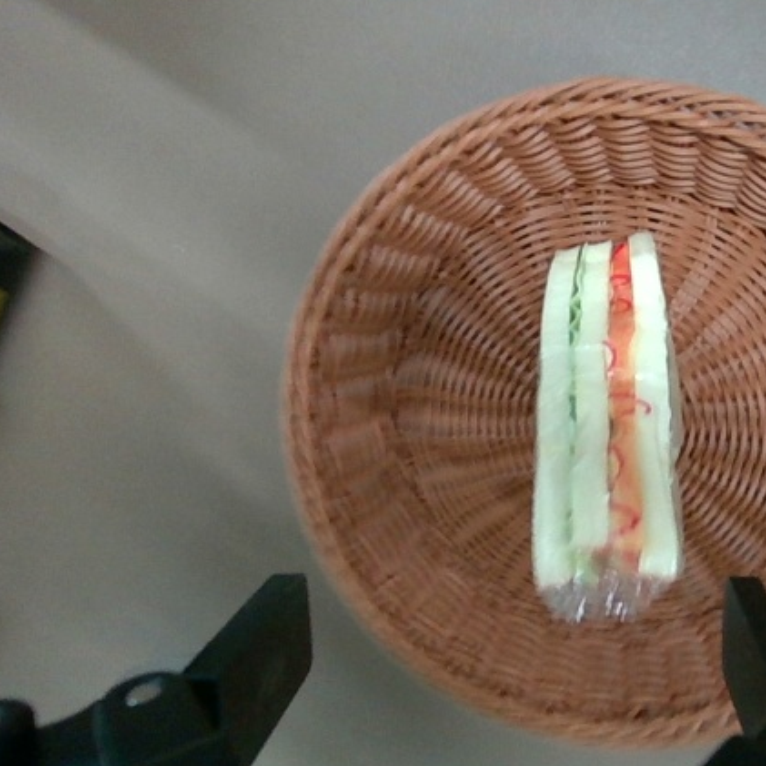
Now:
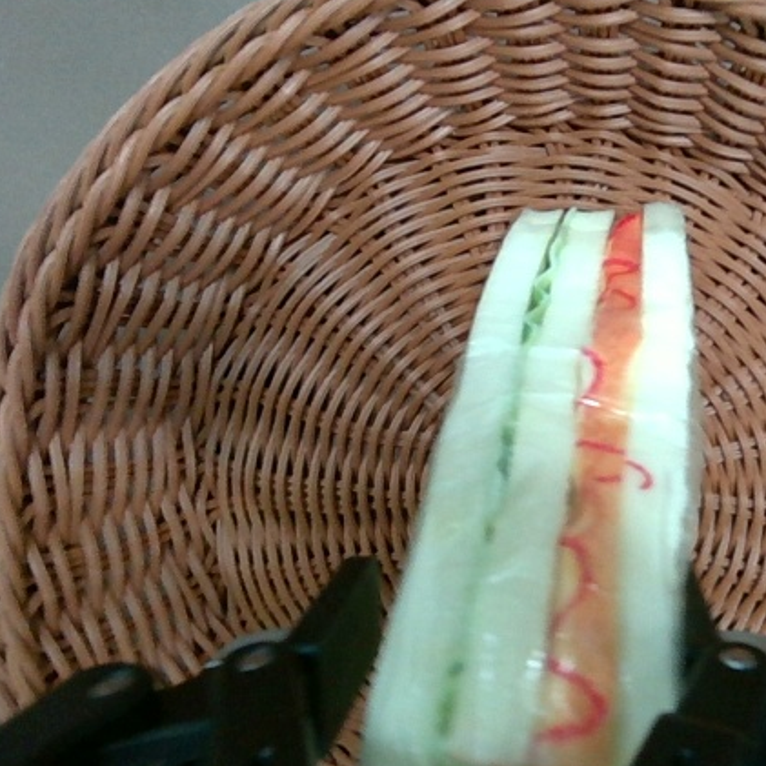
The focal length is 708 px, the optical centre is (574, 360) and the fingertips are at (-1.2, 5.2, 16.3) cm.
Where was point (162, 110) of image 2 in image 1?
[379, 203]
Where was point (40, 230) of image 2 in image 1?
[317, 276]
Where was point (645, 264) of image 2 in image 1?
[633, 280]
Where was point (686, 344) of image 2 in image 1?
[662, 327]
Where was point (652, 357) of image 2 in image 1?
[643, 340]
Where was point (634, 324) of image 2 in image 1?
[630, 321]
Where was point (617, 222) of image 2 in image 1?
[614, 250]
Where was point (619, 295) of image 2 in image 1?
[621, 301]
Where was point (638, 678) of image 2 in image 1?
[654, 504]
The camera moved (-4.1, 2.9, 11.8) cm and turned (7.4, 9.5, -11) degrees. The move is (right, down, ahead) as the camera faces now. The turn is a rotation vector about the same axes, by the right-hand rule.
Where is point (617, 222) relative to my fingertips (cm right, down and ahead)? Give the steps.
In image 1: (614, 250)
Lens distortion: small
Corrected for the turn = (614, 250) rotated by (-7.4, -9.5, 11) degrees = (508, 340)
Disparity in y = 340 − 222 = 118 px
Pixels from centre = 340 − 360 = -20 px
Depth = (focal length × move down − pixels from centre × move ahead) ÷ disparity = (708 × 2.9 − (-20) × 11.8) ÷ 118 = (2053.2 − (-236)) ÷ 118 = 2289.2 ÷ 118 = 19.4 cm
Right of the camera = (x − centre x) × depth ÷ focal length = (617 − 574) × 19.4 ÷ 708 = 1.2 cm
Down from the camera = (y − centre y) × depth ÷ focal length = (222 − 360) × 19.4 ÷ 708 = -3.8 cm
From the fingertips = (right, down, depth) − fingertips = (1.2, -3.8, 19.4) − (-1.2, 5.2, 16.3) = (2.4, -9.0, 3.1) cm
Between the fingers? no
